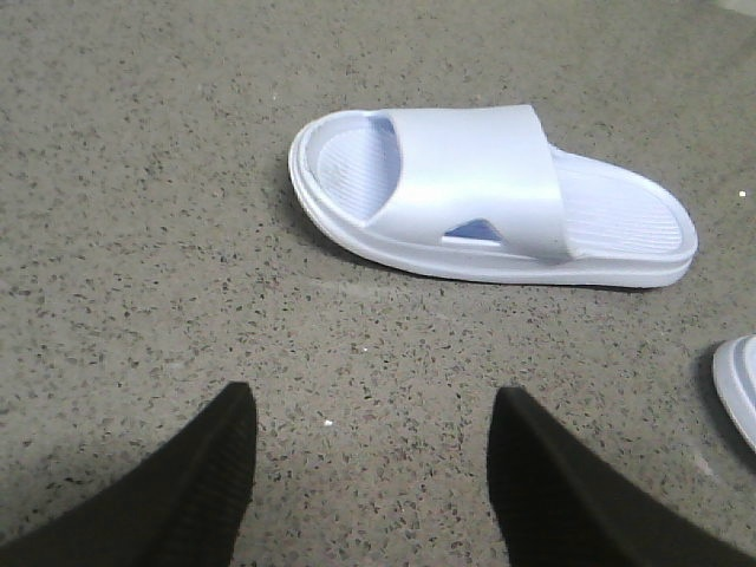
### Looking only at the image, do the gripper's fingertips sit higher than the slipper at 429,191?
no

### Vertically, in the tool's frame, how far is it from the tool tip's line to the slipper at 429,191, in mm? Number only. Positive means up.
9

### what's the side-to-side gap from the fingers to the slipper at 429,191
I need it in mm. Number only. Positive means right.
25

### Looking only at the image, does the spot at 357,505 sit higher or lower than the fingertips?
lower

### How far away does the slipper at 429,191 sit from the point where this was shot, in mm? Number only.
259

